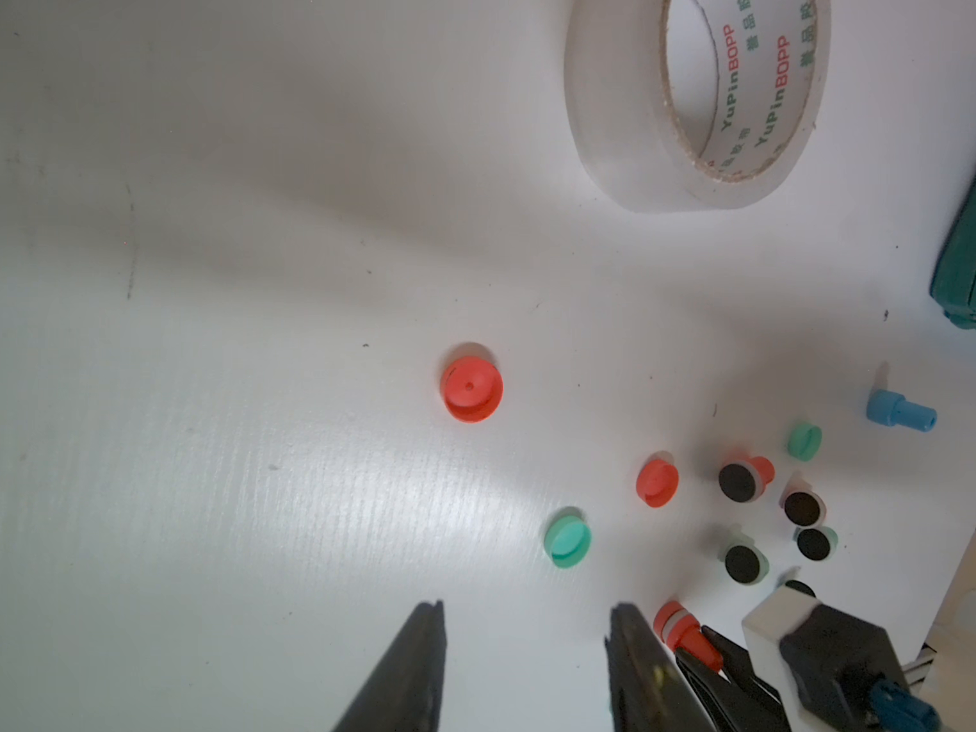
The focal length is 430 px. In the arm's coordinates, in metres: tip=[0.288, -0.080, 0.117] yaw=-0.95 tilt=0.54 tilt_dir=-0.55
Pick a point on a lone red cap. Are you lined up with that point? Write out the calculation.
Lone red cap: pixel (473, 390)
Going straight down, the gripper lands at: (411, 450)
Error right in the picture ≈ 0.028 m
Error up in the picture ≈ 0.022 m
Picture right, in the arm's axes = (cos(yaw), sin(yaw)) = (cos(-0.95), sin(-0.95)) = (0.582, -0.813)
Picture up, in the arm's axes = (-sin(yaw), cos(yaw)) = (0.813, 0.582)
Move = error right × picture right + error up × picture up = 0.028 × (0.582, -0.813) + 0.022 × (0.813, 0.582) = (0.034, -0.010) m
Goal = tip + move = (0.288, -0.080) + (0.034, -0.010) = (0.322, -0.090) m
Distance to move = √(0.034² + (-0.010)²) = 0.035 m
Lined up (within 0.02 m)? 0.035 ≥ 0.02, so no
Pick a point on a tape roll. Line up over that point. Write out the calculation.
Tape roll: pixel (692, 100)
Going straight down, the gripper lands at: (411, 450)
Error right in the picture ≈ 0.139 m
Error up in the picture ≈ 0.140 m
Picture right, in the arm's axes = (cos(yaw), sin(yaw)) = (cos(-0.95), sin(-0.95)) = (0.582, -0.813)
Picture up, in the arm's axes = (-sin(yaw), cos(yaw)) = (0.813, 0.582)
Move = error right × picture right + error up × picture up = 0.139 × (0.582, -0.813) + 0.140 × (0.813, 0.582) = (0.195, -0.032) m
Goal = tip + move = (0.288, -0.080) + (0.195, -0.032) = (0.483, -0.112) m
Distance to move = √(0.195² + (-0.032)²) = 0.198 m
Lined up before moving (within 0.02 m)? 0.198 ≥ 0.02, so no
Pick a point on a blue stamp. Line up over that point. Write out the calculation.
Blue stamp: pixel (898, 408)
Going straight down, the gripper lands at: (411, 450)
Error right in the picture ≈ 0.368 m
Error up in the picture ≈ -0.034 m (measured parallel to the ground, though from here the point appears above the landing spot)
Picture right, in the arm's axes = (cos(yaw), sin(yaw)) = (cos(-0.95), sin(-0.95)) = (0.582, -0.813)
Picture up, in the arm's axes = (-sin(yaw), cos(yaw)) = (0.813, 0.582)
Move = error right × picture right + error up × picture up = 0.368 × (0.582, -0.813) + (-0.034) × (0.813, 0.582) = (0.187, -0.319) m
Goal = tip + move = (0.288, -0.080) + (0.187, -0.319) = (0.475, -0.399) m
Distance to move = √(0.187² + (-0.319)²) = 0.370 m
Lined up before moving (within 0.02 m)? 0.370 ≥ 0.02, so no
